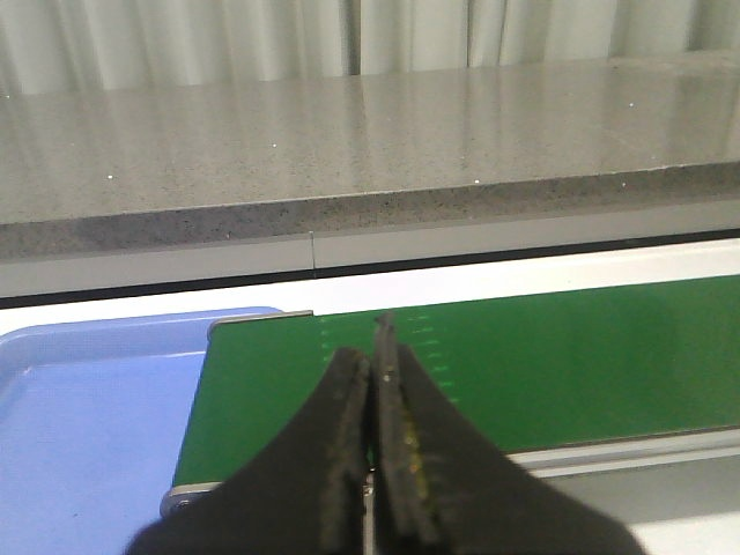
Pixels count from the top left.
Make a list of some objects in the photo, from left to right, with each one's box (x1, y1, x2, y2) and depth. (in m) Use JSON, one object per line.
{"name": "blue plastic tray", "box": [0, 308, 276, 555], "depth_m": 0.446}
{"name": "green board", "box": [173, 276, 740, 486], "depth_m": 0.368}

